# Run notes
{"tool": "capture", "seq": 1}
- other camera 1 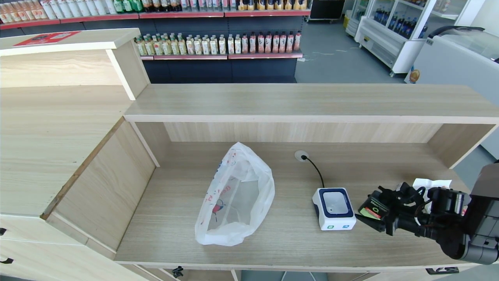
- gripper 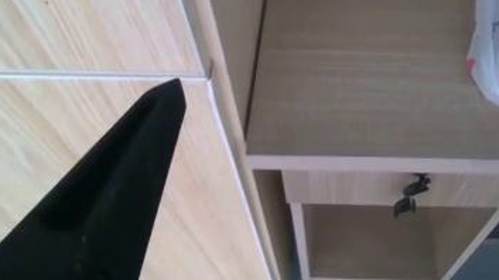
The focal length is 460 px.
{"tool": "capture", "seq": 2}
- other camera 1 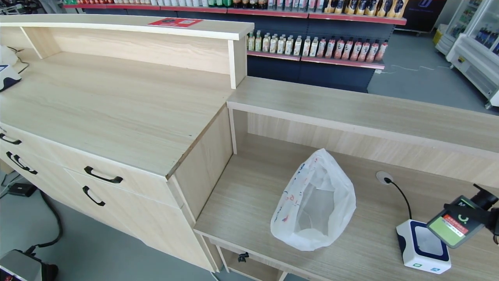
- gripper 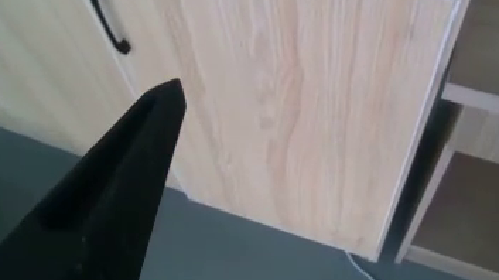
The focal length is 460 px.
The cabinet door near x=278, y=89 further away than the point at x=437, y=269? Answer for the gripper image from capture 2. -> no
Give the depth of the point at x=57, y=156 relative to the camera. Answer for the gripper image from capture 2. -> 57.9 inches
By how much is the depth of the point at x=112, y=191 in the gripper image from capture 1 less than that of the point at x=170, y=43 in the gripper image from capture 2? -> 20.7 inches
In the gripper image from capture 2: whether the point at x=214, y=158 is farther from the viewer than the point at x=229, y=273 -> no
